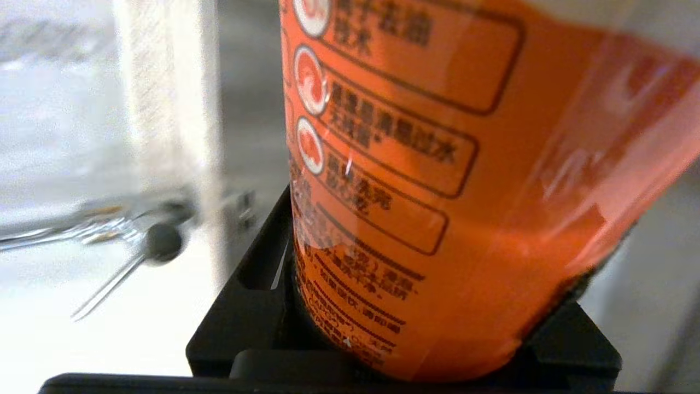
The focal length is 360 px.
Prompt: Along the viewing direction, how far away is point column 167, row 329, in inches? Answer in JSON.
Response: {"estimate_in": 19.7}

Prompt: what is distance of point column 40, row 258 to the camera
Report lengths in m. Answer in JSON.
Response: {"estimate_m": 0.380}

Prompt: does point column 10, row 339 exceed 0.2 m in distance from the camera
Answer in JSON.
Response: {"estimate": true}

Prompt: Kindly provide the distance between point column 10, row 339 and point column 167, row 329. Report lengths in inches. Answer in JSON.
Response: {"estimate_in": 6.5}

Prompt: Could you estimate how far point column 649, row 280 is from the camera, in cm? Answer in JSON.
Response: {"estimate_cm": 29.9}

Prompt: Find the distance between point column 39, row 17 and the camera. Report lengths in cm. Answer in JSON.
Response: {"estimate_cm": 33.1}

